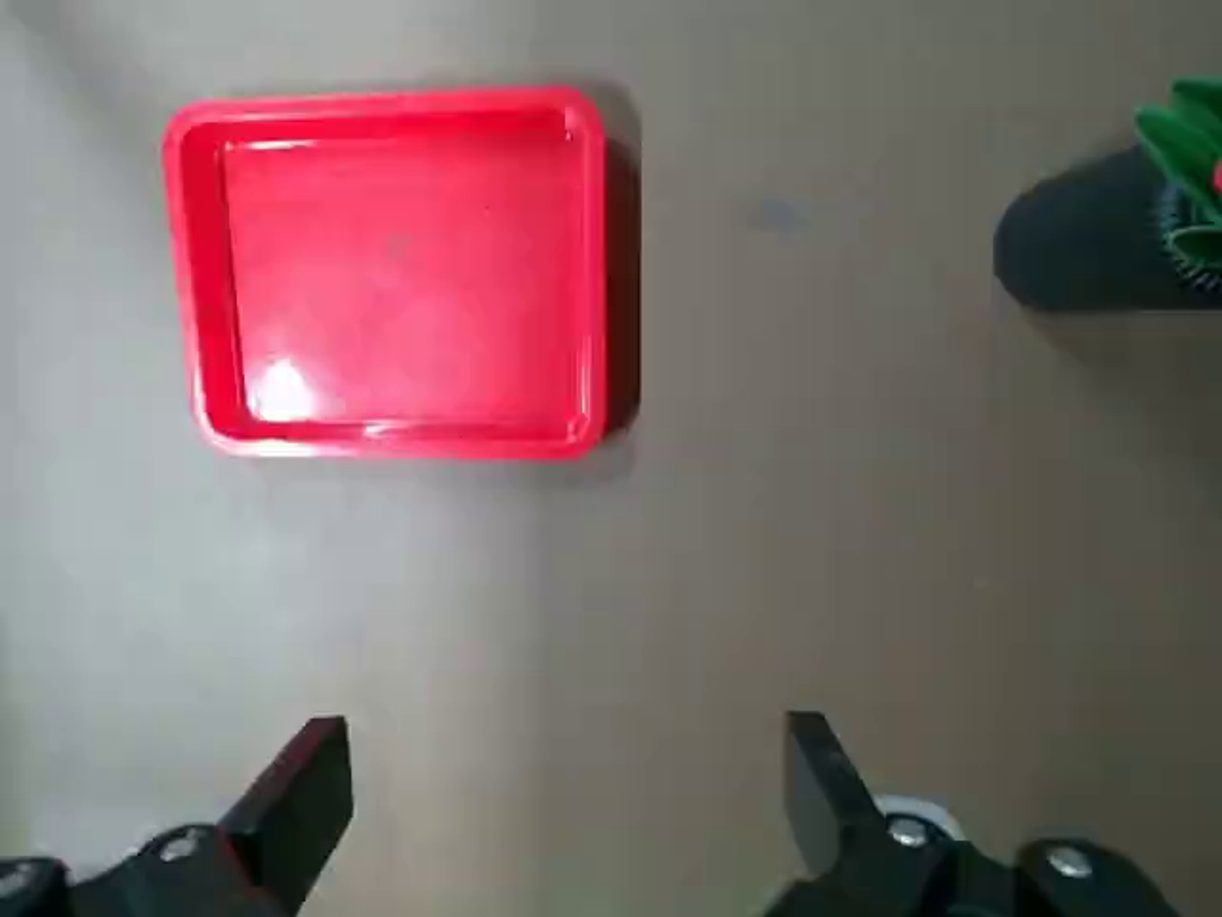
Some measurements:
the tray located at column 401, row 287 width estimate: 35 centimetres
